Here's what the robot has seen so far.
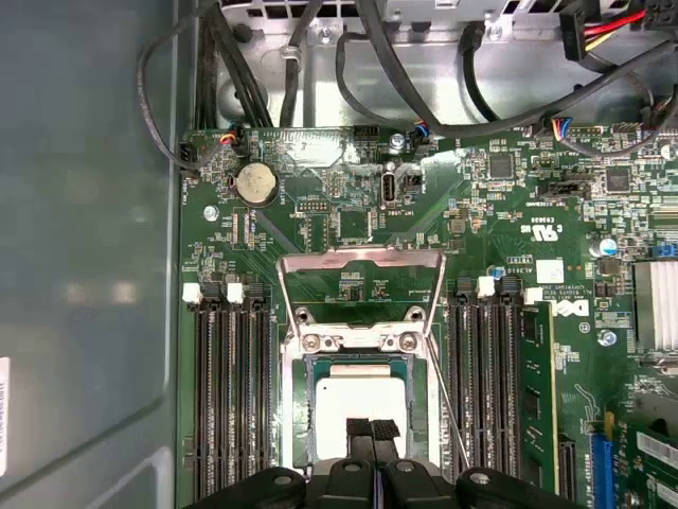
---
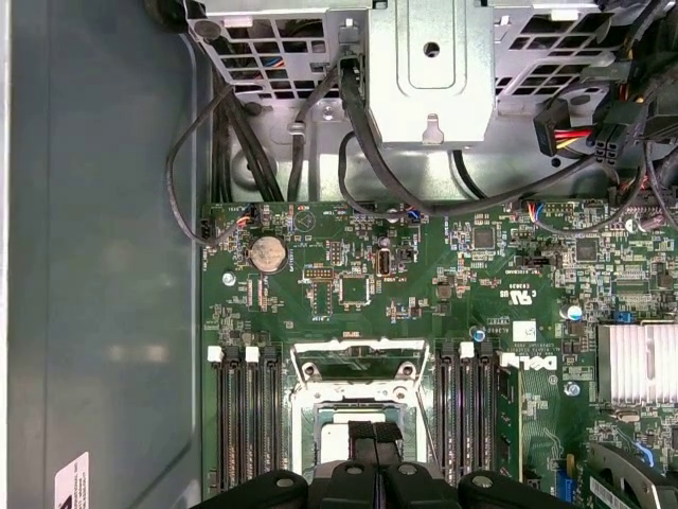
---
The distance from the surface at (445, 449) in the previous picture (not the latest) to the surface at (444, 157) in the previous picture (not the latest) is 14.3 centimeters.
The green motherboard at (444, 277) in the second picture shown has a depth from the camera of 23.9 centimeters.
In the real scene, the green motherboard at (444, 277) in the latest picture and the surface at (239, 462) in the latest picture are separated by 15.8 centimeters, point to point.
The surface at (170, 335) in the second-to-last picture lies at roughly 20.3 centimeters from the camera.
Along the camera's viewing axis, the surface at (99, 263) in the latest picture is 15.0 centimeters out.
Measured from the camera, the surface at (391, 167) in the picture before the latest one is 20.1 centimeters away.
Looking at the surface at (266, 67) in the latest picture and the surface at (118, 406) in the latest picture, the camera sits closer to the surface at (118, 406) in the latest picture.
